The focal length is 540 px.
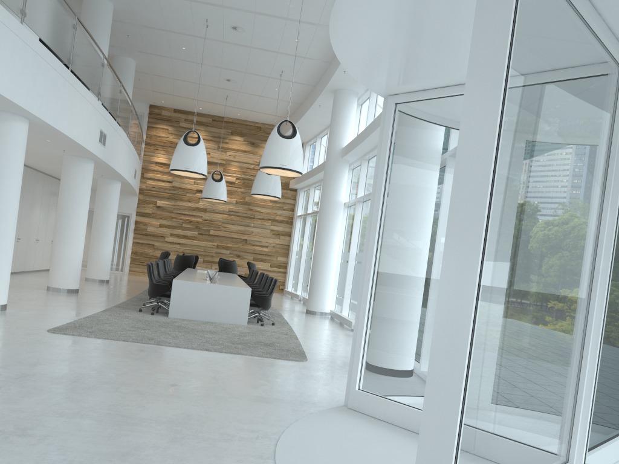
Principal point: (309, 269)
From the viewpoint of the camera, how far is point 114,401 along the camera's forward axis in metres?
4.58

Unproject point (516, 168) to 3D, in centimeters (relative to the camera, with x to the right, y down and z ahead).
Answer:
(85, -41, 220)

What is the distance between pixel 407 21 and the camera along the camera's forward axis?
3.69 m

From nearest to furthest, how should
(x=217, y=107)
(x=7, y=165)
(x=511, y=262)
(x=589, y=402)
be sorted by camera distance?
(x=589, y=402)
(x=511, y=262)
(x=7, y=165)
(x=217, y=107)

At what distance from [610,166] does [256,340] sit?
7.22 metres

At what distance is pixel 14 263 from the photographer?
595 inches

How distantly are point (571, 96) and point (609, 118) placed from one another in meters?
0.17

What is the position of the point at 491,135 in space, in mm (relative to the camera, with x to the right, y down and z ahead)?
(764, -562, 2246)

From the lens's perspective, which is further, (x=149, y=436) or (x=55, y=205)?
(x=55, y=205)

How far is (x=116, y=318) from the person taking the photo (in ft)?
30.4

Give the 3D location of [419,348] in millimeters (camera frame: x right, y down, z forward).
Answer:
(995, 724, 4863)

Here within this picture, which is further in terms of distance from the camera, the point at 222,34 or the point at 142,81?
the point at 142,81

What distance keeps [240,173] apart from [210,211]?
1922 millimetres

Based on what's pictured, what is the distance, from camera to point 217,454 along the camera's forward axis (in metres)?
3.70

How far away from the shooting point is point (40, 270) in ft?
56.9

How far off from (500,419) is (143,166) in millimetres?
20585

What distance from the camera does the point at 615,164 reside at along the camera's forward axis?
79.1 inches

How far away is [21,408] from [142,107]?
61.5 ft

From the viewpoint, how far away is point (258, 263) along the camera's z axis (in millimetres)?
21635

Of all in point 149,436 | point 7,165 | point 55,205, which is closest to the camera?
point 149,436

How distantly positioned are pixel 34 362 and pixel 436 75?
15.8 ft

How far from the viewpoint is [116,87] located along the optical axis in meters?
12.8

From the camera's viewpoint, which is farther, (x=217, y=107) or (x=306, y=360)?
(x=217, y=107)
